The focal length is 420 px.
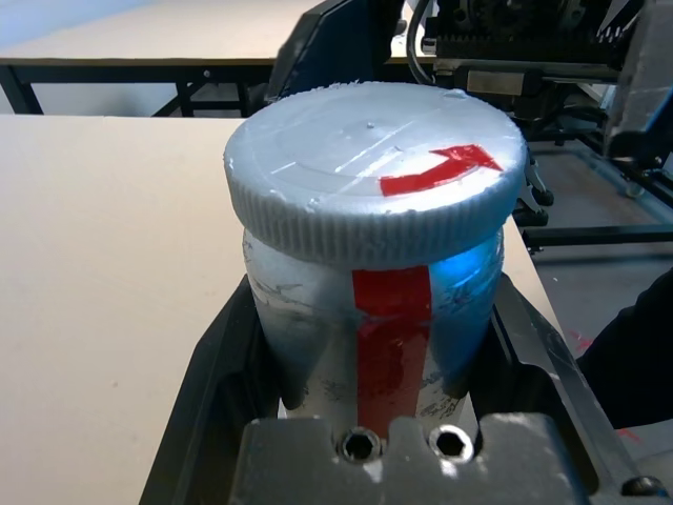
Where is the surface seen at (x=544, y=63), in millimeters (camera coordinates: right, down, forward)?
(70, -66, 139)

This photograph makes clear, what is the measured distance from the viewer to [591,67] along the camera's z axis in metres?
0.13

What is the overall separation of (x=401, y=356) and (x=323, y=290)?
2.2 centimetres

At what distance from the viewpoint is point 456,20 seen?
150 millimetres

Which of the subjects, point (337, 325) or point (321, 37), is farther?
point (321, 37)

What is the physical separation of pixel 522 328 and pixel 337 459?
0.171 feet

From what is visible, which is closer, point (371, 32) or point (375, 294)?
point (375, 294)

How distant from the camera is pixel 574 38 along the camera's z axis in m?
0.13

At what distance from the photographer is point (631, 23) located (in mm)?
127

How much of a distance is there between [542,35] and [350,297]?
4.78 inches

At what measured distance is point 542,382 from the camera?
8.4 centimetres

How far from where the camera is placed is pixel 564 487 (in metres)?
0.06

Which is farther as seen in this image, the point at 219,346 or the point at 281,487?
the point at 219,346

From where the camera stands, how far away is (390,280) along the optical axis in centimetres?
7.5

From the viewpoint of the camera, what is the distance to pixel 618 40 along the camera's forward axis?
0.421 feet

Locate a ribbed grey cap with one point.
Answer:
[373,169]

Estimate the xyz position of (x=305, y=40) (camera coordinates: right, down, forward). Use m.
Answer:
(-0.010, -0.065, 0.123)
